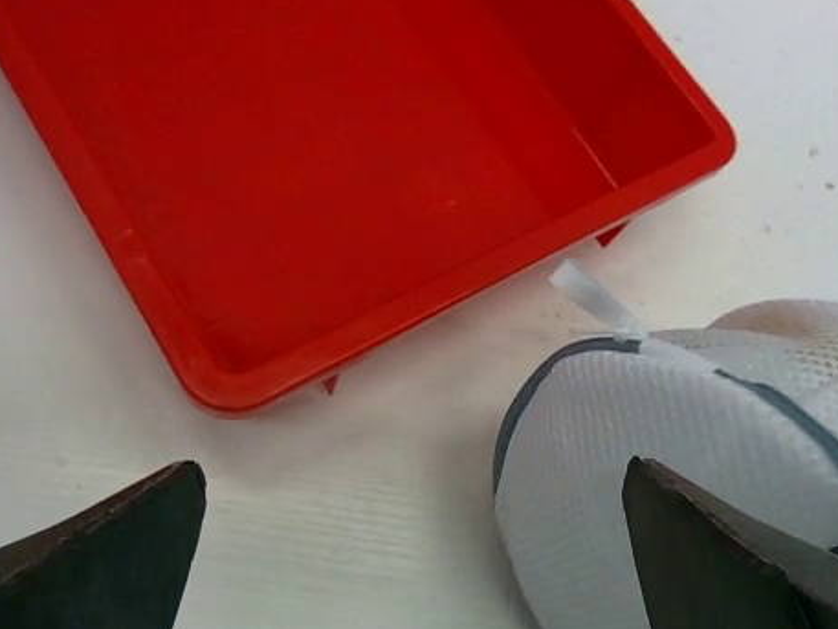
* **the bag located at column 745, row 439 along-axis distance ahead of gripper:** 2.8 centimeters.
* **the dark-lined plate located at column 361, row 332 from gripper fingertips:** Dark-lined plate not visible.
